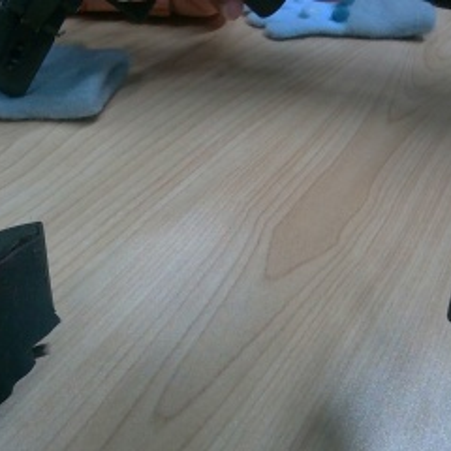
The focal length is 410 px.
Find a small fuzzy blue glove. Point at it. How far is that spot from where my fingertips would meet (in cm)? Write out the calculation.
Where the fingertips would meet: at (247, 253), depth: about 11.4 cm
Small fuzzy blue glove: at (376, 19), depth: about 28.1 cm
Forward = object depth - fingertip depth = 28.1 - 11.4 = 16.7 cm
Right of the fingertips: about 10.4 cm
Down from the fingertips: about -15.0 cm
Straight-line distance = sqrt(forward^2 + right^2 + down^2) = sqrt(16.7^2 + 10.4^2 + (-15.0)^2) = 24.7 cm
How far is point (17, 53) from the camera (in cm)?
17.7
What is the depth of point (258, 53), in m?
0.259
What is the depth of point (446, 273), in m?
0.150
